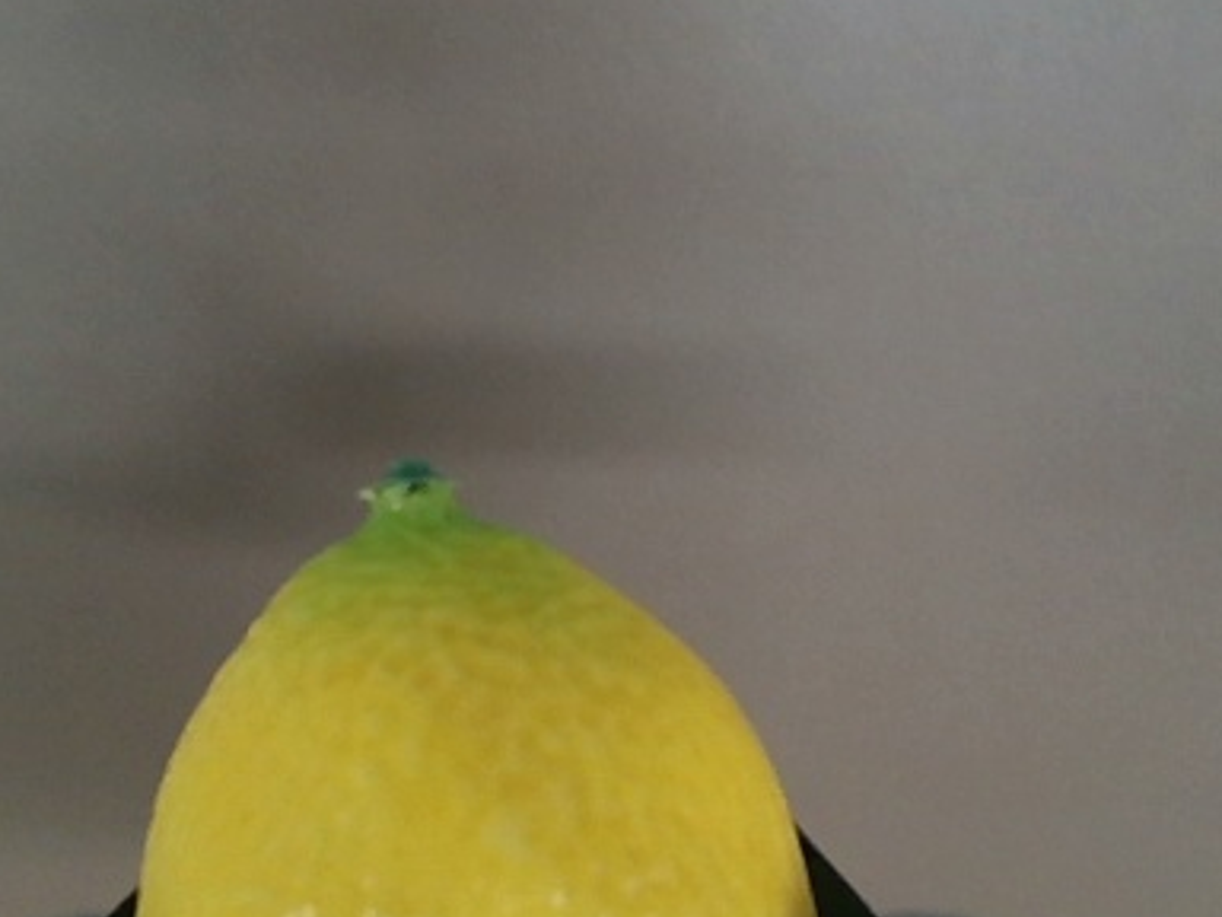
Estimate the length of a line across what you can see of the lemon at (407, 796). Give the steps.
Actual span ≈ 6.4 cm
Opposite edges: (160, 796), (781, 796)
Span in pixels = 781 − 160 = 621 px
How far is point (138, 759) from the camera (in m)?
0.39
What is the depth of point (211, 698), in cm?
13.4
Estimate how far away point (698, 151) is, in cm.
31.6
